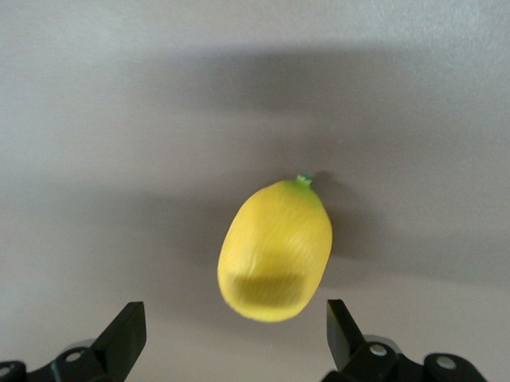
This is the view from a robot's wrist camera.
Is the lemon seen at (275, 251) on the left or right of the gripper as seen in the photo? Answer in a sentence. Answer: The answer is right.
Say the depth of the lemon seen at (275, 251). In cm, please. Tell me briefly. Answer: Roughly 15.8 cm.
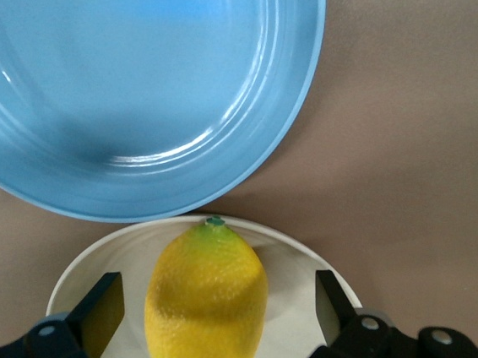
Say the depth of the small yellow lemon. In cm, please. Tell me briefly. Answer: Roughly 14.4 cm.
